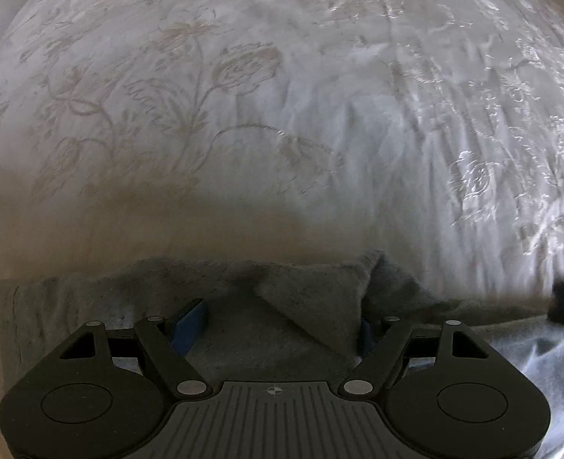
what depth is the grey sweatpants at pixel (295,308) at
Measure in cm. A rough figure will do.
About 13cm from the camera.

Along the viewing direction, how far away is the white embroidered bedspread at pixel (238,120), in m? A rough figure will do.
0.16m.

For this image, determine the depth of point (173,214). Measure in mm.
154mm from the camera.

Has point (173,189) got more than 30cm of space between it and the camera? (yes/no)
no

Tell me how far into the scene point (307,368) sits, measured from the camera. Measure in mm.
The depth is 127mm.

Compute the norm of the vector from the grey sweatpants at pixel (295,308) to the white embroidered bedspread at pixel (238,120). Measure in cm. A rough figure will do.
~11cm

